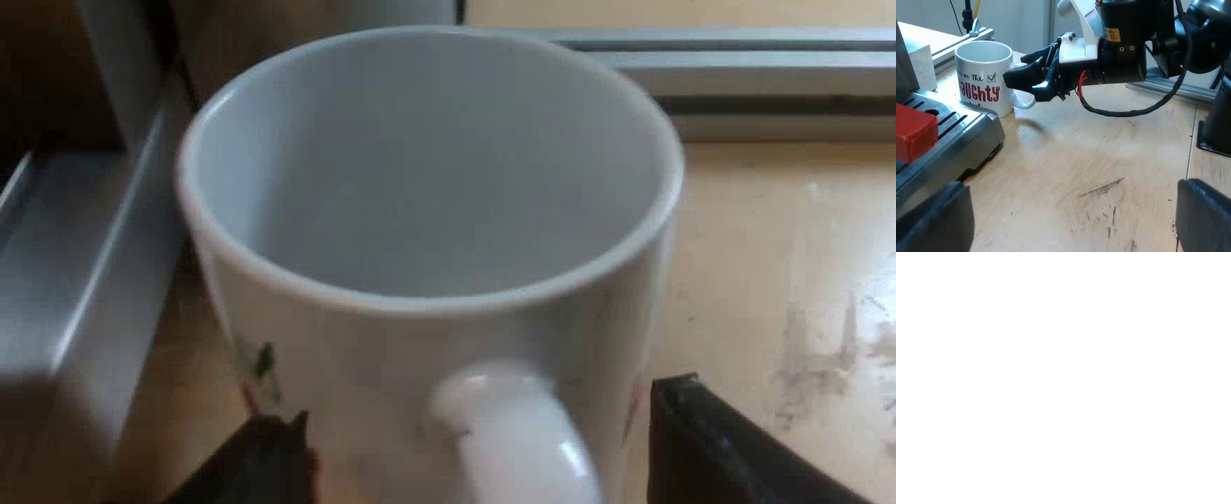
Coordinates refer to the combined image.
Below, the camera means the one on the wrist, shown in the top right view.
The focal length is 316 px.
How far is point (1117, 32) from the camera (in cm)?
34.2
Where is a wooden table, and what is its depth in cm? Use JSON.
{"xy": [1105, 157], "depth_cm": 44.0}
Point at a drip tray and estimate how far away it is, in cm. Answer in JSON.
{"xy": [954, 131], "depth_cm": 36.3}
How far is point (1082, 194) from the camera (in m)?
0.381
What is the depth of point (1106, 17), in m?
0.335
